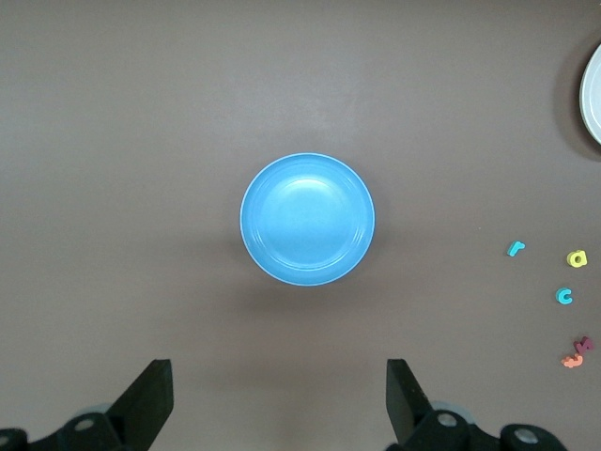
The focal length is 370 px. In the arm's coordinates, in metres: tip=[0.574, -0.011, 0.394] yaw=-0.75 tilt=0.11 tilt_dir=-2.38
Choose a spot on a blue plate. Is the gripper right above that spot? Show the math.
Blue plate: at (307, 219)
Going straight down, the gripper lands at: (298, 218)
Gap right in the image ≈ 0.013 m
Gap up in the image ≈ -0.001 m
Image right, in the arm's axes = (cos(yaw), sin(yaw)) = (cos(-0.75), sin(-0.75)) = (0.732, -0.682)
Image up, in the arm's axes = (-sin(yaw), cos(yaw)) = (0.682, 0.732)
Move = gap right × image right + gap up × image up = 0.013 × (0.732, -0.682) + (-0.001) × (0.682, 0.732) = (0.009, -0.010) m
Goal = tip + move = (0.574, -0.011) + (0.009, -0.010) = (0.583, -0.021) m
Distance to move = √(0.009² + (-0.010)²) = 0.013 m
Lined up (within 0.02 m)? 0.013 < 0.02, so yes
